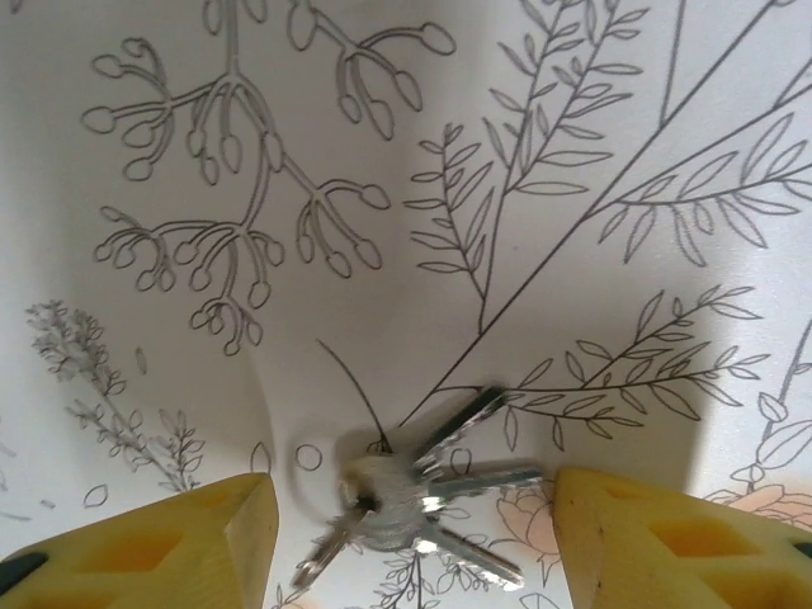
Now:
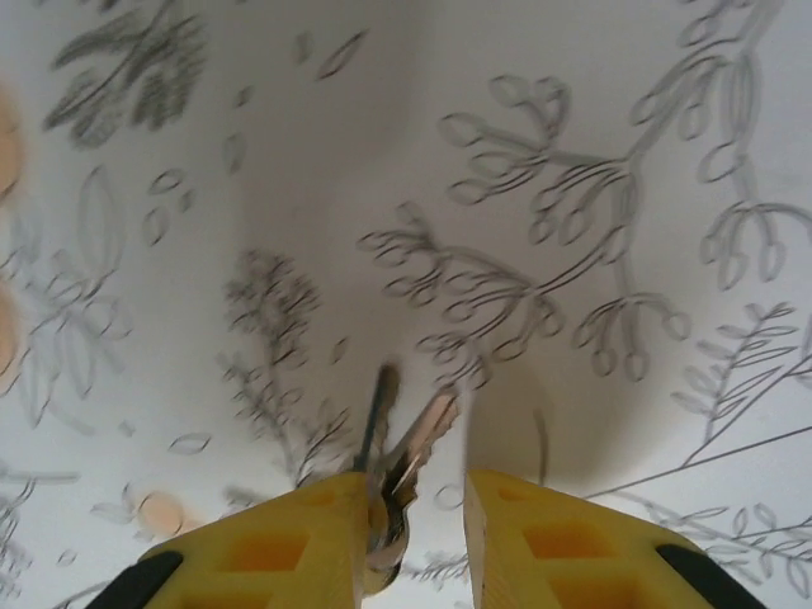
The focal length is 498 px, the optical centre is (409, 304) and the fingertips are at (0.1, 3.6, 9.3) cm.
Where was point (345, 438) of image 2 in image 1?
[195, 438]
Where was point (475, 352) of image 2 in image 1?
[235, 309]
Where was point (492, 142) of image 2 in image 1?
[127, 115]
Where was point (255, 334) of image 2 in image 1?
[78, 376]
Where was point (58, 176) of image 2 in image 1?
out of view
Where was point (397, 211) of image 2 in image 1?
[103, 213]
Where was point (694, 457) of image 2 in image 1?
[483, 320]
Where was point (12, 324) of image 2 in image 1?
out of view
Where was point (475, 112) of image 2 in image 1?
[99, 99]
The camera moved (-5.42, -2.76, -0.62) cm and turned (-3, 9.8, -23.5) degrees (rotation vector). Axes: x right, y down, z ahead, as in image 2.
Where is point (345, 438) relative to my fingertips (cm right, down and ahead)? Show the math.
Same point in image 1: (195, 438)
Lens distortion: small
Corrected for the turn = (195, 438) rotated by (3, -9.8, 23.5) degrees = (54, 300)
Parallax in x = 54 - 345 = -291 px
Pixels from centre = 54 - 409 = -355 px
Depth = (focal length × move right - pixels from centre × move ahead) / parallax = (498 × (-5.42) - (-355) × (-0.62)) / (-291) = (-2699.16 - 220.1) / (-291) = -2919.26 / (-291) = 10.0 cm
Right of the camera = (x - centre x) × depth / focal length = (345 - 409) × 10.0 / 498 = -1.3 cm
Down from the camera = (y - centre y) × depth / focal length = (438 - 304) × 10.0 / 498 = 2.7 cm
Offset = (right, down, depth) - fingertips = (-1.3, 2.7, 10.0) - (0.1, 3.6, 9.3) = (-1.4, -0.9, 0.7) cm
Between the fingers? maybe
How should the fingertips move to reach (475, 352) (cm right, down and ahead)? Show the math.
Same point in image 1: (235, 309)
Lens distortion: small
Corrected for the turn = (235, 309) rotated by (3, -9.8, 23.5) degrees = (153, 189)
Parallax in x = 153 - 475 = -322 px
Pixels from centre = 153 - 409 = -256 px
Depth = (focal length × move right - pixels from centre × move ahead) / parallax = (498 × (-5.42) - (-256) × (-0.62)) / (-322) = (-2699.16 - 158.72) / (-322) = -2857.88 / (-322) = 8.9 cm
Right of the camera = (x - centre x) × depth / focal length = (475 - 409) × 8.9 / 498 = 1.2 cm
Down from the camera = (y - centre y) × depth / focal length = (352 - 304) × 8.9 / 498 = 0.9 cm
Offset = (right, down, depth) - fingertips = (1.2, 0.9, 8.9) - (0.1, 3.6, 9.3) = (1.1, -2.7, -0.4) cm
Between the fingers? no
